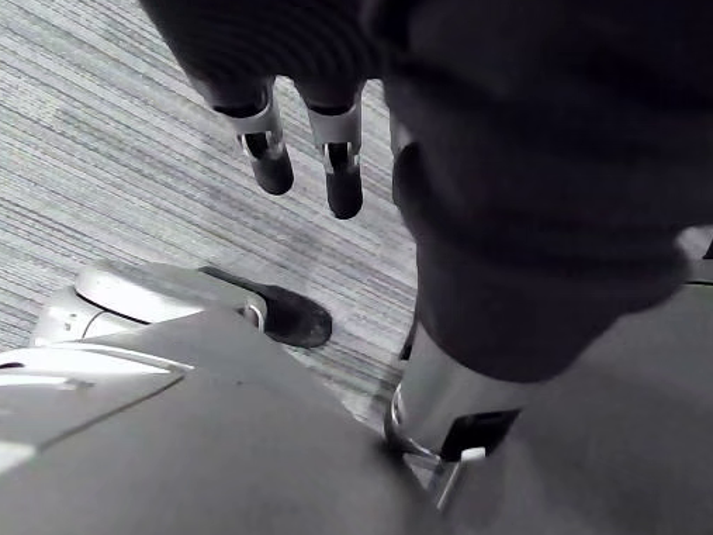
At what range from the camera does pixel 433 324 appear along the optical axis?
7.8cm

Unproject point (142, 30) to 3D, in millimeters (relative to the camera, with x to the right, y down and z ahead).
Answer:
(-248, -276, 525)

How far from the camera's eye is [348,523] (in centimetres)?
7.8

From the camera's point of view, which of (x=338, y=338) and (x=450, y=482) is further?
(x=338, y=338)

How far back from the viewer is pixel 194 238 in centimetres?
55.4

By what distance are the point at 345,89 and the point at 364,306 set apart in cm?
48.6

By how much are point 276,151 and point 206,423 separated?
0.393 ft

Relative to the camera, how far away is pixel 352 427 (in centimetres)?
13.4

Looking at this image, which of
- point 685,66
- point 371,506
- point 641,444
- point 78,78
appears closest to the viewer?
point 685,66

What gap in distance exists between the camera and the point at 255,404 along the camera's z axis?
119 millimetres

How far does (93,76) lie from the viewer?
523mm

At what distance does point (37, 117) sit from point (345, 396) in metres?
0.501

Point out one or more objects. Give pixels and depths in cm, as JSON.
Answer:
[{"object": "grey striped floor", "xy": [68, 86], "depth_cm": 52.1}]

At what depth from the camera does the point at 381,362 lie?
0.608 m

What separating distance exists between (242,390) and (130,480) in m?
0.058

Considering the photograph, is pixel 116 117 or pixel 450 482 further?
pixel 116 117

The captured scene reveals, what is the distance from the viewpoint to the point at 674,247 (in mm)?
58

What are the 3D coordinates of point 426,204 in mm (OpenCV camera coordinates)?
(11, -9, 64)
